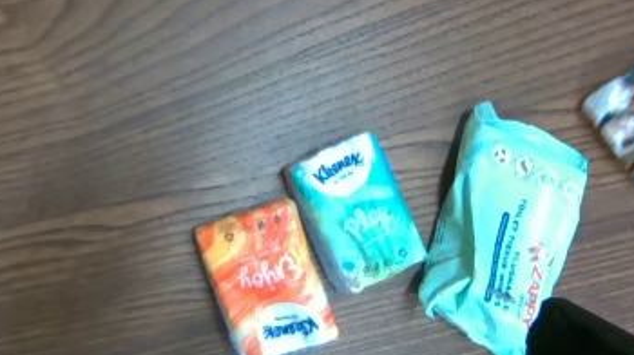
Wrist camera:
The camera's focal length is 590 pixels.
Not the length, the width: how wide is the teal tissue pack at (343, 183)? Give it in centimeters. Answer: about 5.0 centimeters
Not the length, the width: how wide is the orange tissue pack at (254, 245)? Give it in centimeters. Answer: about 5.0 centimeters
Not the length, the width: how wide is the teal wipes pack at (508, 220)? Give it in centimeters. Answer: about 6.9 centimeters
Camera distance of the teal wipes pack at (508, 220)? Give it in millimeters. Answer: about 315 millimeters
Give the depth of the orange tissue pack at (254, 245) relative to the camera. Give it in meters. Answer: about 0.293 meters
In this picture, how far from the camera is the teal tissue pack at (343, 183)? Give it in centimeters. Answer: about 30.3 centimeters
